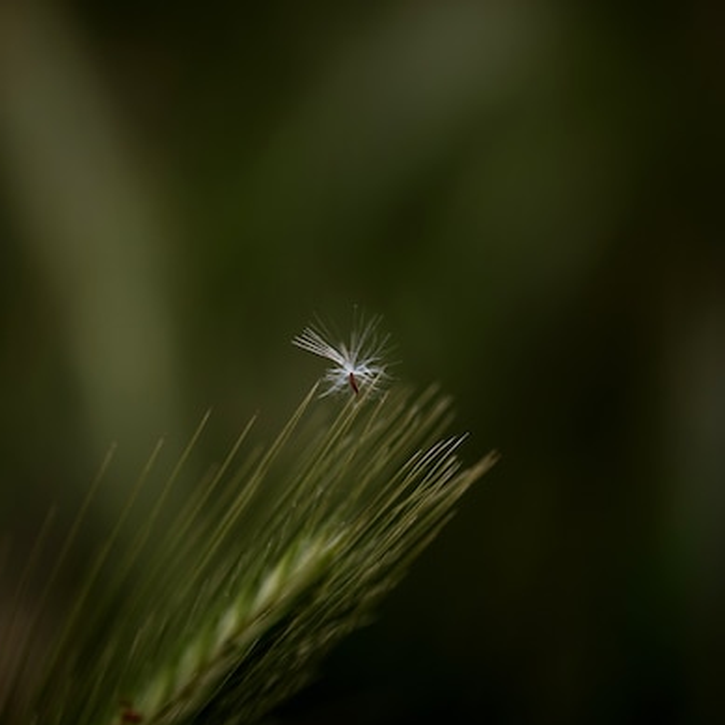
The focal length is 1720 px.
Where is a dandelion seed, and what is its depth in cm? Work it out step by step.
Position in the image: (349, 356)
Edges: (295, 338), (388, 373)
Size in pixels = sqrt((388 - 295)^2 + (373 - 338)^2) = 99 px
Real size ≈ 1.2 cm
Distance from the camera = focal length * real size / size in pixels = 1720 * 1.2 / 99 = 20.8 cm
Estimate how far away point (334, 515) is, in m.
0.17
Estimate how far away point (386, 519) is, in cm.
17.6
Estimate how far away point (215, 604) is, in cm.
17.6
